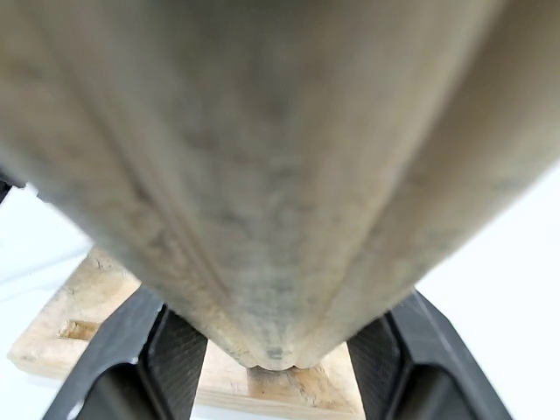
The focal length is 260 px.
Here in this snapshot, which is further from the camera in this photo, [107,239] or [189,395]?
[189,395]

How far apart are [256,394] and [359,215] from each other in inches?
3.73

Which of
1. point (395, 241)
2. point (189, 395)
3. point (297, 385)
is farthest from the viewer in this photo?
point (297, 385)

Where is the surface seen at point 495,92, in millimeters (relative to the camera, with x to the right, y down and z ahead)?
(22, -14, 27)

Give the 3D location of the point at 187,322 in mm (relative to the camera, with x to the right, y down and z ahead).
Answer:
(-23, 24, 68)

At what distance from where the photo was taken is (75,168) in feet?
0.105

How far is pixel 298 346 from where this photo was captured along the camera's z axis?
0.076 m

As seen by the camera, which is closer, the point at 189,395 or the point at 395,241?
the point at 395,241

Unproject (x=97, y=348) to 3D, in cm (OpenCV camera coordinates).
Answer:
(-3.8, 2.6, 5.7)

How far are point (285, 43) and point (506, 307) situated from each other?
0.646 feet

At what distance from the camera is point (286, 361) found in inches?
3.36

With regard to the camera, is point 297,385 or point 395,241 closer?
point 395,241

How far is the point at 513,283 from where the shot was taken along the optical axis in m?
0.163

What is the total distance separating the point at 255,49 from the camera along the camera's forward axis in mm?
24

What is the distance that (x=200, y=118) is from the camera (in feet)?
0.092

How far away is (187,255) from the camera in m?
0.047

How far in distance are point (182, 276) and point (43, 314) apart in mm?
186

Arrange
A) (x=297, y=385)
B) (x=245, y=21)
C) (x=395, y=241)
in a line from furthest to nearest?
(x=297, y=385) → (x=395, y=241) → (x=245, y=21)

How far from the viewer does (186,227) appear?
4.1 centimetres

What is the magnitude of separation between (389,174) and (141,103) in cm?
3.0

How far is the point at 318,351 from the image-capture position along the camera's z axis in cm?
8.3
